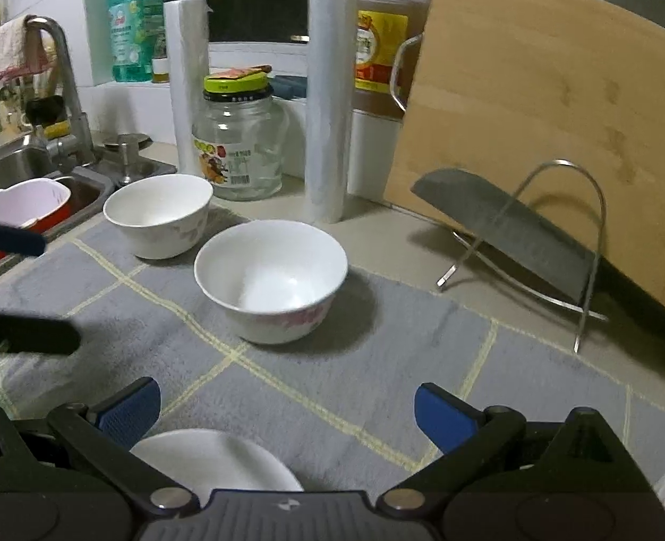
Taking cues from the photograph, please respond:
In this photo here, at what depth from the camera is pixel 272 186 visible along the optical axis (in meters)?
0.468

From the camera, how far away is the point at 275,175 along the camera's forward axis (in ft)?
1.519

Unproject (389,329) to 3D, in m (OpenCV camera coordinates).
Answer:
(0.045, 0.046, 0.308)

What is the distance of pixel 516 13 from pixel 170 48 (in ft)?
1.297

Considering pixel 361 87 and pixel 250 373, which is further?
pixel 361 87

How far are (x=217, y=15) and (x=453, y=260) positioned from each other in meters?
0.588

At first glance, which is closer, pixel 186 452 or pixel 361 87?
pixel 186 452

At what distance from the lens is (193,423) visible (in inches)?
8.95

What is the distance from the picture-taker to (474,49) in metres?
0.289

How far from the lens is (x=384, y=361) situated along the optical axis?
282 mm

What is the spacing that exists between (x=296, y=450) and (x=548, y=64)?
1.145ft

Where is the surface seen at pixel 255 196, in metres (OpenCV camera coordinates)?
(-0.091, -0.088, 0.460)

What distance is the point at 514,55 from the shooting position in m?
0.273

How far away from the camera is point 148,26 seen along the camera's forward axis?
571 mm

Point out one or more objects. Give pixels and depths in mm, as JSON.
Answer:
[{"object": "sink", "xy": [0, 176], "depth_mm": 687}, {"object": "red-and-white basket", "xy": [23, 206], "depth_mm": 490}, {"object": "flower-patterned bowl", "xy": [270, 280], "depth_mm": 328}]

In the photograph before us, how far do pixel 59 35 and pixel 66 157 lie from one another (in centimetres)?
21.4

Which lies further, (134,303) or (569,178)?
(134,303)

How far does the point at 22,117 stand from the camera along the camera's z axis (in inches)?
29.80
